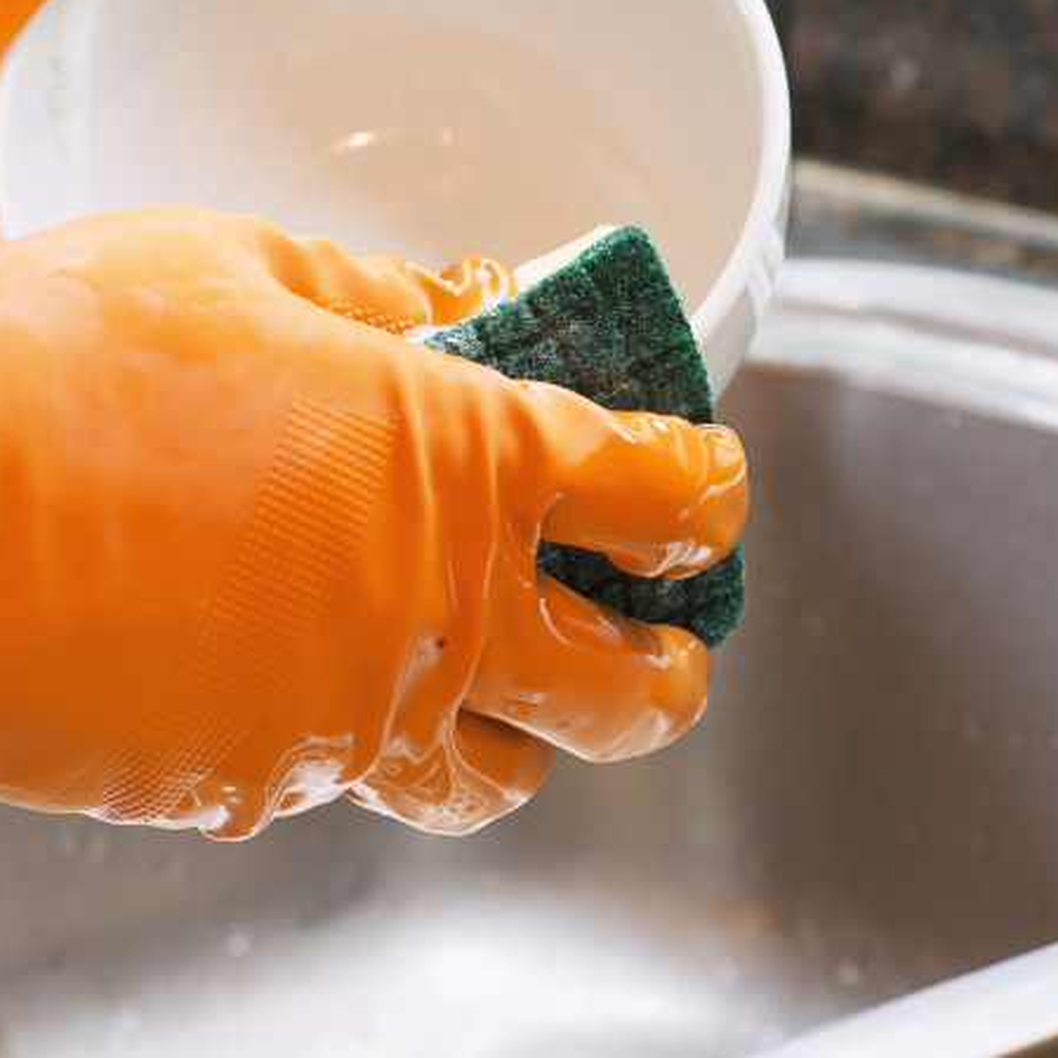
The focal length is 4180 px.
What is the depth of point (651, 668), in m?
0.767
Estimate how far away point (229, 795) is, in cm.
73.9
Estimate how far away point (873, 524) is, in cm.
99.6
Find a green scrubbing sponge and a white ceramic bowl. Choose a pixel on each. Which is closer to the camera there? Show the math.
Green scrubbing sponge: at (611, 366), depth: about 75.3 cm
White ceramic bowl: at (418, 53), depth: about 90.6 cm
Comparison: 75.3 < 90.6
Closer: green scrubbing sponge
